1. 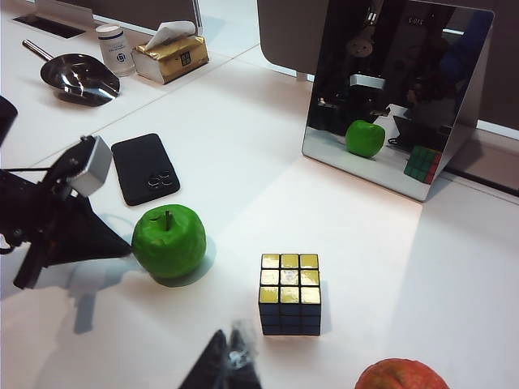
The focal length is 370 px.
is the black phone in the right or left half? left
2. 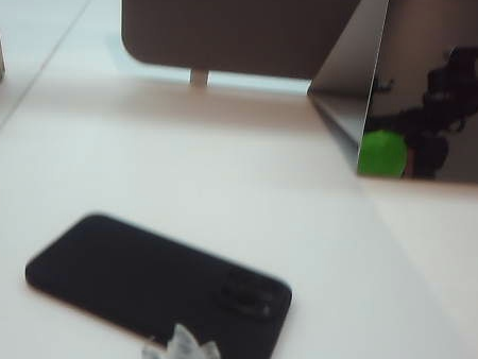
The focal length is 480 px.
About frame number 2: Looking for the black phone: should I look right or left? left
